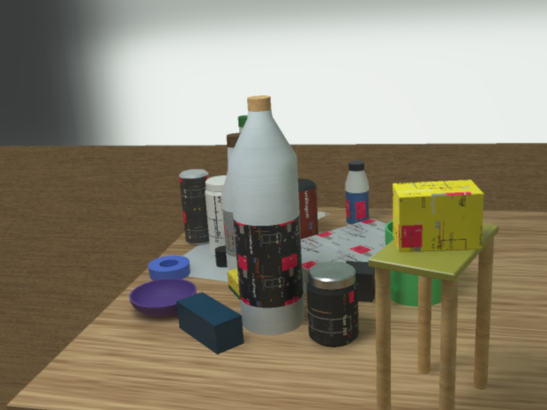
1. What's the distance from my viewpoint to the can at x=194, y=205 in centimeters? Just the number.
118.9
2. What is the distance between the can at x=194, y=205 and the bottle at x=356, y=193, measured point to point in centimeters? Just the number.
29.7
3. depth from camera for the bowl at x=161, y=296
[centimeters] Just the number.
99.7
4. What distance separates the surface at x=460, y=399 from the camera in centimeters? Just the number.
71.8
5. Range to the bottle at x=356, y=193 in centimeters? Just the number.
121.0
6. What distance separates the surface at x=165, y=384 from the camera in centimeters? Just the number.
77.9
